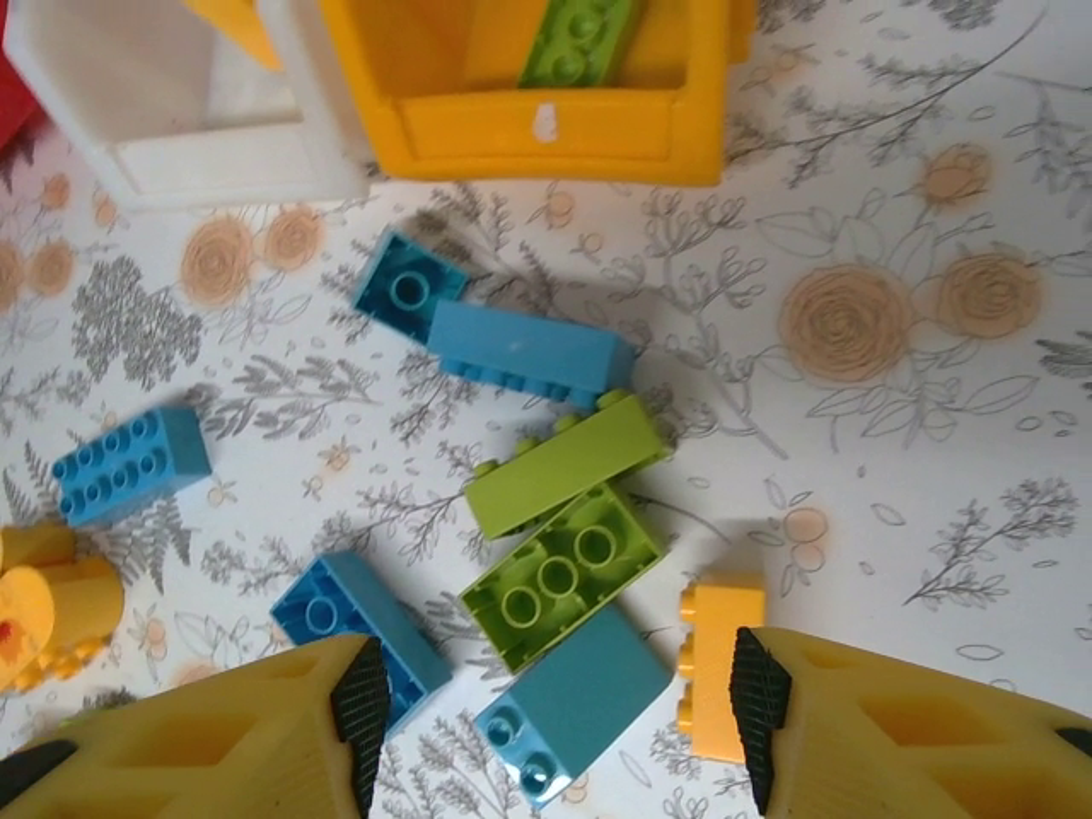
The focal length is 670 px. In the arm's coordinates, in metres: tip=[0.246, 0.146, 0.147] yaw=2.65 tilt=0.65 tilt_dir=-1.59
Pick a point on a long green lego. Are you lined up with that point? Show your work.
Long green lego: pixel (598, 545)
Where the gripper would land, going straight down: (691, 565)
Error right in the picture ≈ -0.027 m
Error up in the picture ≈ 0.008 m
Picture right, in the arm's axes = (cos(yaw), sin(yaw)) = (cos(2.65), sin(2.65)) = (-0.882, 0.472)
Picture up, in the arm's axes = (-sin(yaw), cos(yaw)) = (-0.472, -0.882)
Move = error right × picture right + error up × picture up = -0.027 × (-0.882, 0.472) + 0.008 × (-0.472, -0.882) = (0.020, -0.020) m
Target = tip + move = (0.246, 0.146) + (0.020, -0.020) = (0.266, 0.126) m
Length of the move = √(0.020² + (-0.020)²) = 0.028 m
Lined up (within 0.02 m)? 0.028 ≥ 0.02, so no
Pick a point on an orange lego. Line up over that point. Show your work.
Orange lego: pixel (58, 609)
Where the gripper would land, going straight down: (691, 565)
Error right in the picture ≈ -0.252 m
Error up in the picture ≈ -0.018 m
Picture right, in the arm's axes = (cos(yaw), sin(yaw)) = (cos(2.65), sin(2.65)) = (-0.882, 0.472)
Picture up, in the arm's axes = (-sin(yaw), cos(yaw)) = (-0.472, -0.882)
Move = error right × picture right + error up × picture up = -0.252 × (-0.882, 0.472) + (-0.018) × (-0.472, -0.882) = (0.231, -0.103) m
Target = tip + move = (0.246, 0.146) + (0.231, -0.103) = (0.477, 0.043) m
Length of the move = √(0.231² + (-0.103)²) = 0.253 m
Lined up to begin with (within 0.02 m)? 0.253 ≥ 0.02, so no
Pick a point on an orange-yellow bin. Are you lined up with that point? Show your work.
Orange-yellow bin: pixel (430, 67)
Where the gripper would land, going straight down: (691, 565)
Error right in the picture ≈ -0.080 m
Error up in the picture ≈ 0.179 m
Picture right, in the arm's axes = (cos(yaw), sin(yaw)) = (cos(2.65), sin(2.65)) = (-0.882, 0.472)
Picture up, in the arm's axes = (-sin(yaw), cos(yaw)) = (-0.472, -0.882)
Move = error right × picture right + error up × picture up = -0.080 × (-0.882, 0.472) + 0.179 × (-0.472, -0.882) = (-0.014, -0.196) m
Target = tip + move = (0.246, 0.146) + (-0.014, -0.196) = (0.232, -0.050) m
Length of the move = √((-0.014)² + (-0.196)²) = 0.196 m
Lined up (within 0.02 m)? 0.196 ≥ 0.02, so no
